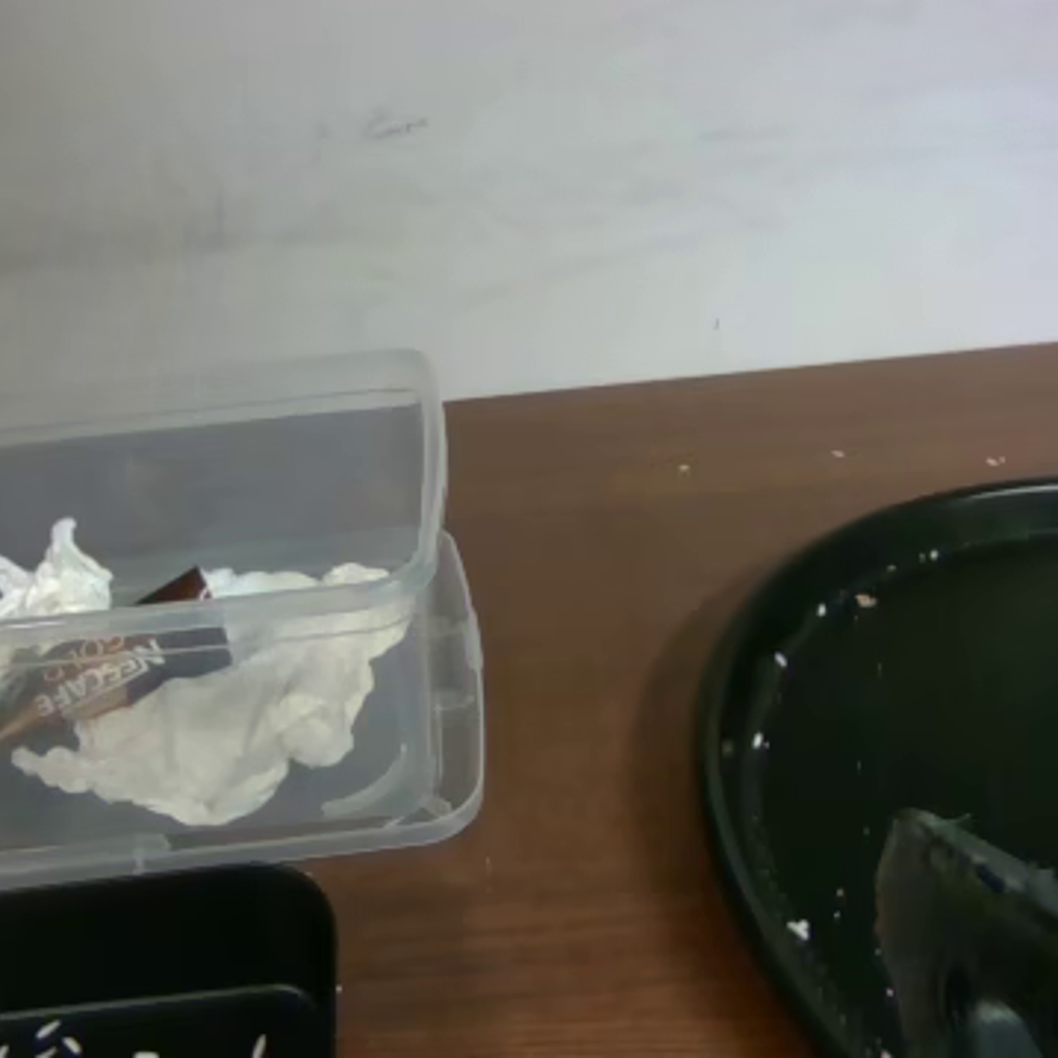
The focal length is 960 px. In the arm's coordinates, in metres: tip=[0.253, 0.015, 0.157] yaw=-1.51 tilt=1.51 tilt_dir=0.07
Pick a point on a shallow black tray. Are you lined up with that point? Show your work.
Shallow black tray: pixel (1047, 658)
Where the gripper would land if lowered straight down: below the image
Error right in the image: about 0.214 m
Error up in the image: about 0.213 m
Image right, in the arm's axes = (cos(yaw), sin(yaw)) = (cos(-1.51), sin(-1.51)) = (0.061, -0.998)
Image up, in the arm's axes = (-sin(yaw), cos(yaw)) = (0.998, 0.061)
Move = error right * image right + error up * image up = 0.214 * (0.061, -0.998) + 0.213 * (0.998, 0.061) = (0.226, -0.201) m
New position = tip + move = (0.253, 0.015) + (0.226, -0.201) = (0.479, -0.186) m
Length of the move = sqrt(0.226^2 + (-0.201)^2) = 0.302 m
Lined up (within 0.02 m)? 0.302 >= 0.02, so no
